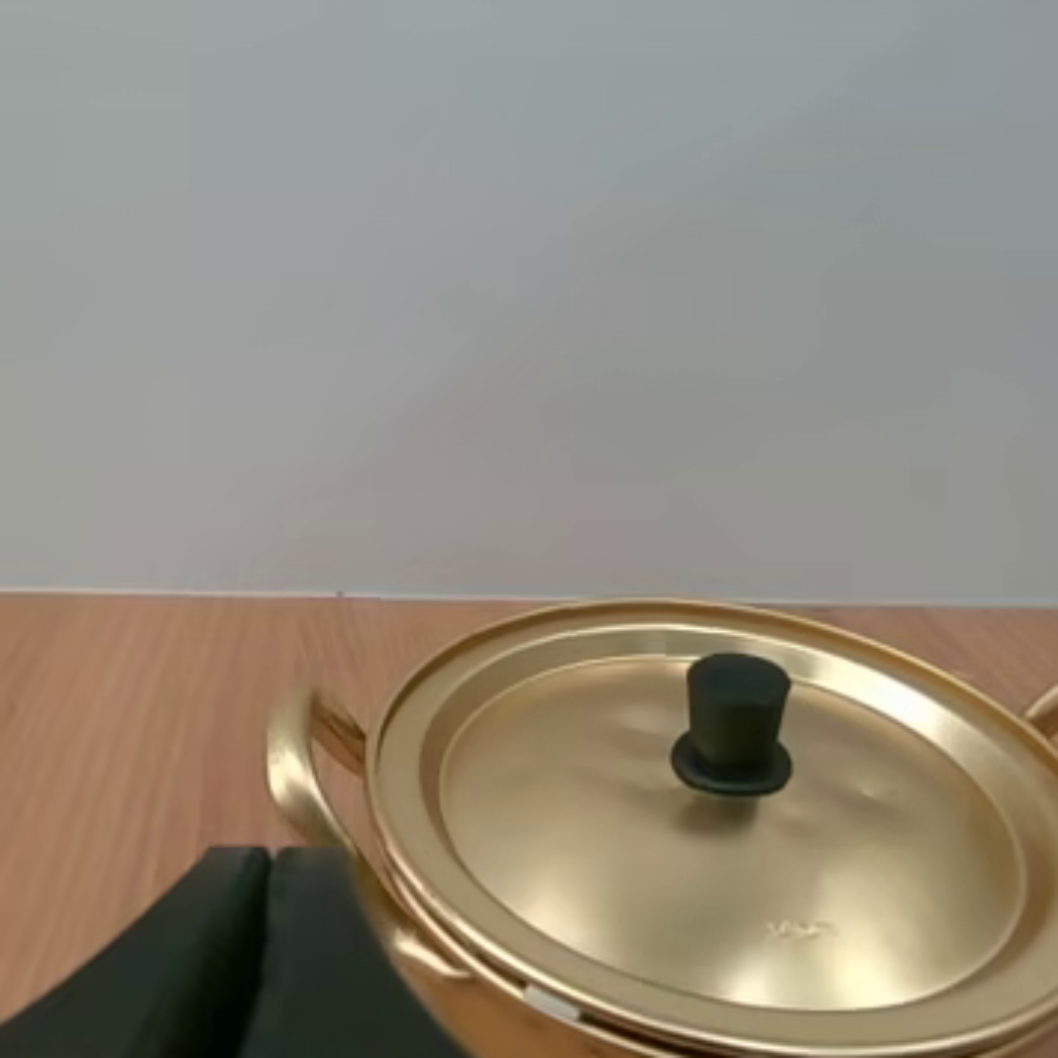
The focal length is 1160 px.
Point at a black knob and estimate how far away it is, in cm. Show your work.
Position in the image: (732, 756)
Edge pixels: (731, 655), (731, 794)
Span in pixels = 794 - 655 = 139 px
Physical span: about 3.2 cm
Distance from the camera = focal length * physical span / span in pixels = 1160 * 3.2 / 139 = 26.7 cm
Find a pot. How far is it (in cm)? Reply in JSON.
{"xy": [732, 878], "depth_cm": 24.2}
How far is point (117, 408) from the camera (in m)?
0.47
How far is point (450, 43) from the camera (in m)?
0.40
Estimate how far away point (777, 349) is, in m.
0.46
